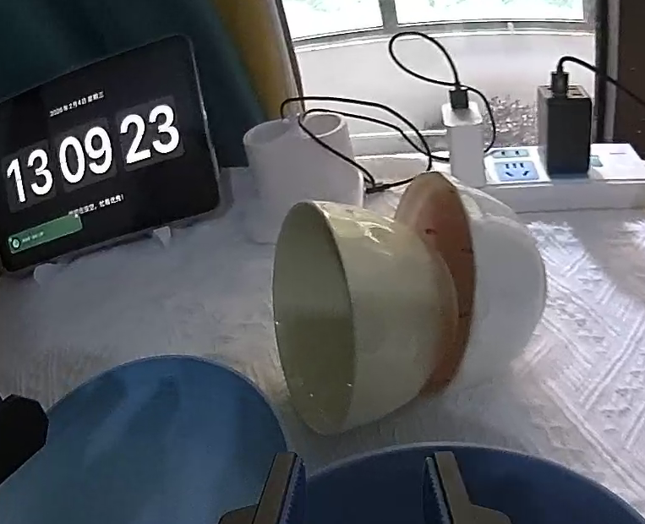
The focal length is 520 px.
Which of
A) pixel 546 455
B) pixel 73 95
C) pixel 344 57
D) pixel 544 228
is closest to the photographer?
pixel 546 455

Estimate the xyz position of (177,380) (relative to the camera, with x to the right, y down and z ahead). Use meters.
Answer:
(-0.082, 0.065, 0.279)

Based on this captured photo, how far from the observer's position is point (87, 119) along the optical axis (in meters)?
0.443

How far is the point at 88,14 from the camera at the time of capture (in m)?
0.435

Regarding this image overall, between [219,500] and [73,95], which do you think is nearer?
[219,500]

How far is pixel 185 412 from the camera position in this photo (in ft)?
0.897

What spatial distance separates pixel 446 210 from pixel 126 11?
0.368 meters

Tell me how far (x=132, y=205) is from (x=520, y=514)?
41.1 centimetres

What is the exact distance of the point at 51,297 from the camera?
1.408ft

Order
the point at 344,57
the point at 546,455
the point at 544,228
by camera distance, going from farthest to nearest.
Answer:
the point at 344,57 > the point at 544,228 > the point at 546,455

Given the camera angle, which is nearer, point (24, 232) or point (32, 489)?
point (32, 489)

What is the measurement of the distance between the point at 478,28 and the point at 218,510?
75.37 inches

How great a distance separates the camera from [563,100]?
34.5cm

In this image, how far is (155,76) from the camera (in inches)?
17.32

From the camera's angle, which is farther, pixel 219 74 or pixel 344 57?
pixel 344 57

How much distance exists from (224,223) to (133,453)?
24.0cm

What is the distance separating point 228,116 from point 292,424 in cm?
30.6

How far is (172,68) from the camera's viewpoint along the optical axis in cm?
43.9

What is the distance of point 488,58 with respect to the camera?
5.515 ft

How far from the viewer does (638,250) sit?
32.7 cm

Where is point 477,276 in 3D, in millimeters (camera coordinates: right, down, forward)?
(63, 5, 208)

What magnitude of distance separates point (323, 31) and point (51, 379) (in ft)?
5.957

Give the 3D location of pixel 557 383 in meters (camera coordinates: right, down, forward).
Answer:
(0.129, 0.065, 0.260)
